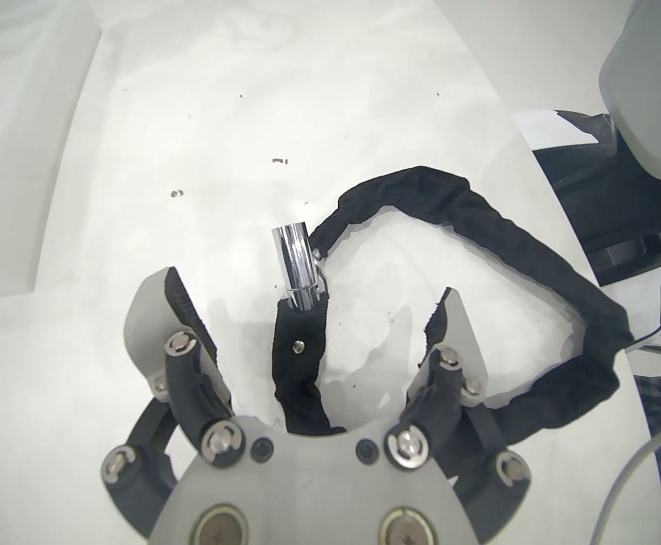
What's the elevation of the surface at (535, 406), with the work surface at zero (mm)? about 15mm
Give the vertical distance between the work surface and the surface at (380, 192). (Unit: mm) about 20mm
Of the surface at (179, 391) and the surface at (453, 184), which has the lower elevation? the surface at (453, 184)
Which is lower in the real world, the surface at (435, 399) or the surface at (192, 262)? the surface at (192, 262)
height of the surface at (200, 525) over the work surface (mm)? about 101mm
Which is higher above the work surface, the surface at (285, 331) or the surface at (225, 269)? the surface at (285, 331)
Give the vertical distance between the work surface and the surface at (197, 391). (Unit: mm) about 82mm
